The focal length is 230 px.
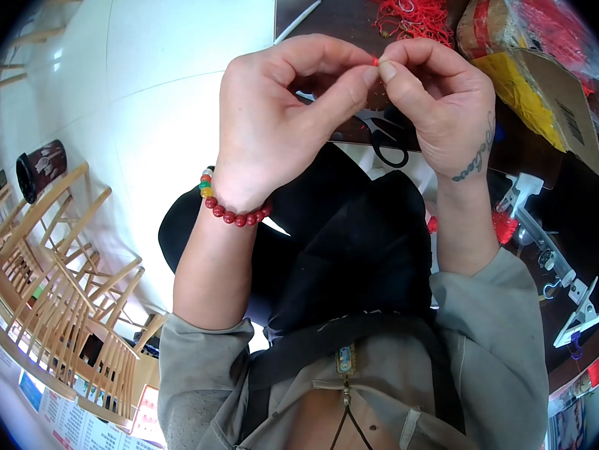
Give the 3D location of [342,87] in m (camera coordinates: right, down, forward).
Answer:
(0.022, -0.075, 0.108)

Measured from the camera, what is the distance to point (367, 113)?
21.9cm

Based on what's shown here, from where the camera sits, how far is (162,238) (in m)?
0.258

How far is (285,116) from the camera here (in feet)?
0.357

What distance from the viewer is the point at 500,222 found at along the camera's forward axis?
0.964ft

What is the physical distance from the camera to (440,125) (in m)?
0.108

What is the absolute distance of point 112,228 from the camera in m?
0.980

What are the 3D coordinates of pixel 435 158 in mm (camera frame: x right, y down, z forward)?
(89, -45, 129)

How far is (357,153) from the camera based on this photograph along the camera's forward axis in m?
0.668

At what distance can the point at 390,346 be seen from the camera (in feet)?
0.588

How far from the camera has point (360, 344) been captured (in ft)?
0.629

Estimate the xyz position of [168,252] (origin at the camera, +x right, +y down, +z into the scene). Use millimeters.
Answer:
(-168, 32, 260)
